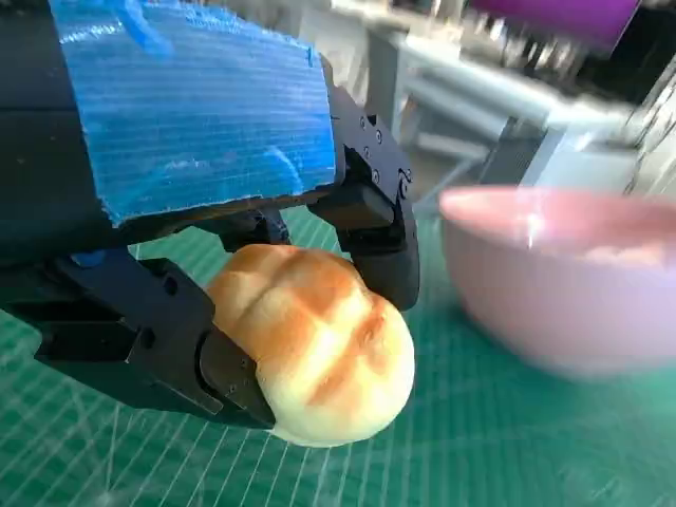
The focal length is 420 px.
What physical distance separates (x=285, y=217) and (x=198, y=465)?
0.226 meters

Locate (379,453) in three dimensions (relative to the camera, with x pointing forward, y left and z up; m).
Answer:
(0.200, -0.021, -0.096)

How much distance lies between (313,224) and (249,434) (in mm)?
209

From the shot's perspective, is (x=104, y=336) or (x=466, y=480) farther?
(x=466, y=480)

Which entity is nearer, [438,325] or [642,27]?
[438,325]

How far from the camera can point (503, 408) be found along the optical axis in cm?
24.7

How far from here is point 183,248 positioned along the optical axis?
0.288 metres

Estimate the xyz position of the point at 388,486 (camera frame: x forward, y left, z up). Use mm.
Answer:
(188, -24, -105)

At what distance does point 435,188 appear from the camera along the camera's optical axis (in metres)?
1.130

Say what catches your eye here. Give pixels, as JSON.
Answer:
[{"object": "roll", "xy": [318, 360]}, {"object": "bowl", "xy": [560, 286]}]

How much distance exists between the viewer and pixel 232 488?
0.551 ft

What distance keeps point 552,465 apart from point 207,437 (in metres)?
0.182

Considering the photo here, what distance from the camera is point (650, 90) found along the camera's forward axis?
152.8 centimetres

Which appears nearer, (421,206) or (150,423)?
(150,423)

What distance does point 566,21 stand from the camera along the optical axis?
140.4cm

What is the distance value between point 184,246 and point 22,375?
0.127 m

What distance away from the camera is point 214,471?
0.562ft

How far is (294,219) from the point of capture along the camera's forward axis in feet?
1.195
